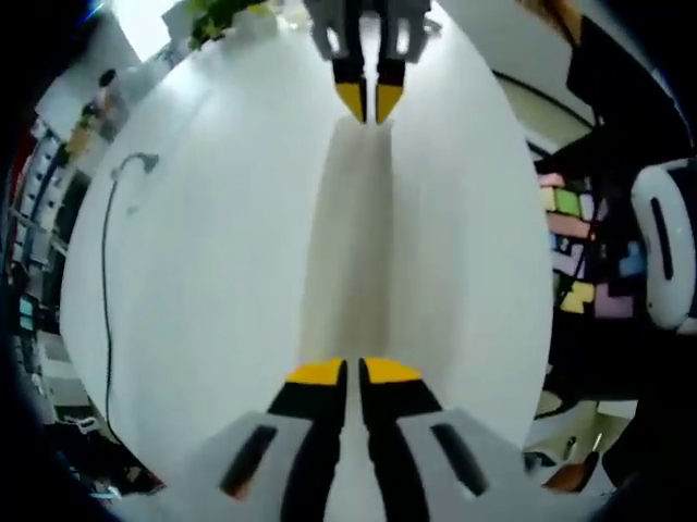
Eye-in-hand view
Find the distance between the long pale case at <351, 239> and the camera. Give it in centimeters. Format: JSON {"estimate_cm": 19.3}
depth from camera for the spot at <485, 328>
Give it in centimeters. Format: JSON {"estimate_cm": 16.3}
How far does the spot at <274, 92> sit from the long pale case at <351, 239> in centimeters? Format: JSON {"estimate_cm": 28.3}
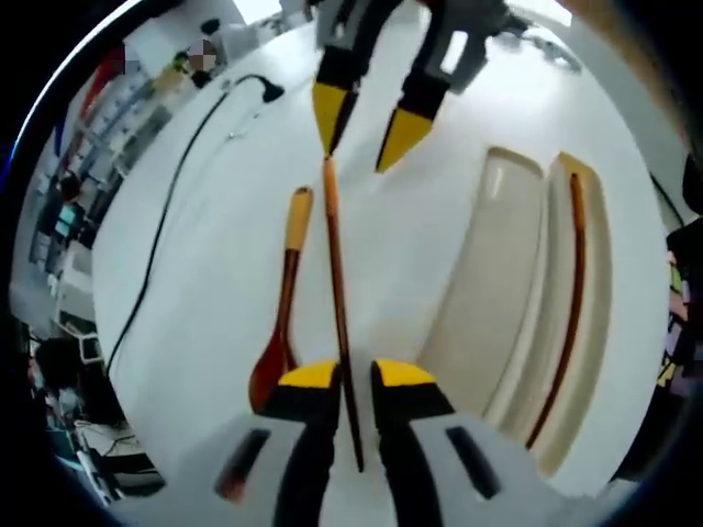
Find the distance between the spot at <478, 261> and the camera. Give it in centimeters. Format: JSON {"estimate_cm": 12.9}
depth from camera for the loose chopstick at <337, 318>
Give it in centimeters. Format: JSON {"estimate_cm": 13.4}
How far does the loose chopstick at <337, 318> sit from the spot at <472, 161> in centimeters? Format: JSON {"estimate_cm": 15.5}
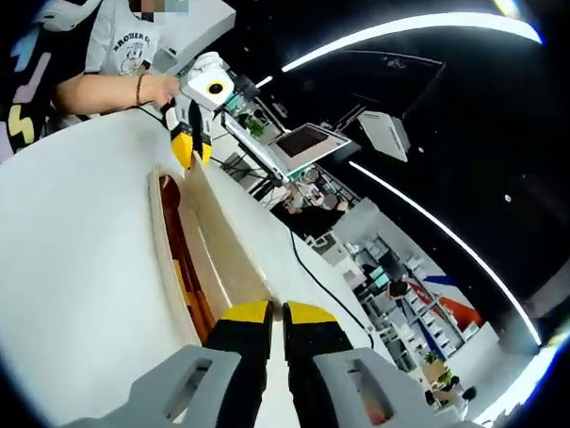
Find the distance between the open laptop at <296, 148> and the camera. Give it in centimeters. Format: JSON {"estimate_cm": 70.7}
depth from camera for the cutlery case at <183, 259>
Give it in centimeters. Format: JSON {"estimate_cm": 18.3}
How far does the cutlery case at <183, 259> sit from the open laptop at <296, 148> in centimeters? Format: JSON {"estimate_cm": 61.7}
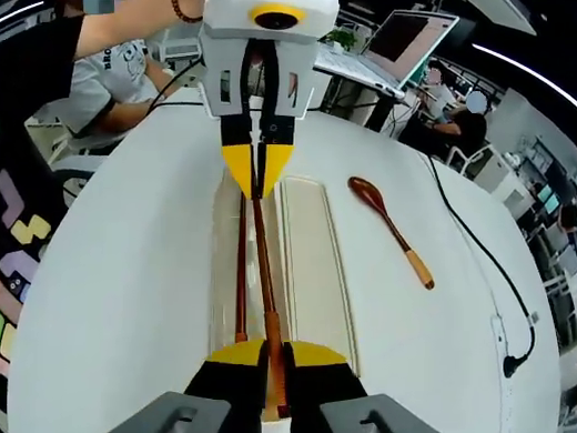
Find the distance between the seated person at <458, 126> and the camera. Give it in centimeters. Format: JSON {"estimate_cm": 158.5}
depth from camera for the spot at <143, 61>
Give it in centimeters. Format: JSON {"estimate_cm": 50.6}
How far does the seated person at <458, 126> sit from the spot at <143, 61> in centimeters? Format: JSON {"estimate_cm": 227.6}
